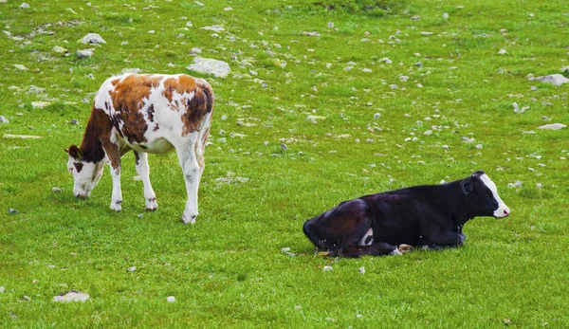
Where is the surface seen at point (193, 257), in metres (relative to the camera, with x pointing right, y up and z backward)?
(-1.55, -1.59, -11.17)

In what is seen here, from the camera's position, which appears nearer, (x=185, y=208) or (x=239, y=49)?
(x=185, y=208)

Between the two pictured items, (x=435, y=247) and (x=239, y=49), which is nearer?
(x=435, y=247)

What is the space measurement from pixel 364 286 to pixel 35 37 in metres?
22.2

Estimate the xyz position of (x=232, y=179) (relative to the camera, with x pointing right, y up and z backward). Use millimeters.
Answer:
(-1272, -374, -16109)

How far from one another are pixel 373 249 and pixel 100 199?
21.5 feet

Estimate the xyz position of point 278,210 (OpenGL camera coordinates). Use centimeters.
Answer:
(-13, -100, -1406)

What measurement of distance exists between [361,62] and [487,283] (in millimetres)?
19941

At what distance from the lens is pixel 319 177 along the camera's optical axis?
54.5 feet

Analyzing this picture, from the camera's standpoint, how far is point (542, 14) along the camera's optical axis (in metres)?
33.8

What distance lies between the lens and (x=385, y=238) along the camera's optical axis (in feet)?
38.3

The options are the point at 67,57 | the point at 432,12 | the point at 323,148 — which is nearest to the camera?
the point at 323,148

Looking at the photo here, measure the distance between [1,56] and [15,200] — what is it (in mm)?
13086

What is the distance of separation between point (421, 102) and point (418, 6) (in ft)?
46.0

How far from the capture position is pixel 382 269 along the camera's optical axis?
1044cm

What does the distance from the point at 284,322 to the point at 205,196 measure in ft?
22.6

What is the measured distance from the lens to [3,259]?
36.1 feet

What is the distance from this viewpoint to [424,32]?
107 ft

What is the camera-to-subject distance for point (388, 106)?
23797 millimetres

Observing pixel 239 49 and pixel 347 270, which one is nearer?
pixel 347 270

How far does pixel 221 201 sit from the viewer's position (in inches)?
578

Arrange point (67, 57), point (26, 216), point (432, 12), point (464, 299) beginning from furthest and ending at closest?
point (432, 12) → point (67, 57) → point (26, 216) → point (464, 299)

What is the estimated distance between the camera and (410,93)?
990 inches
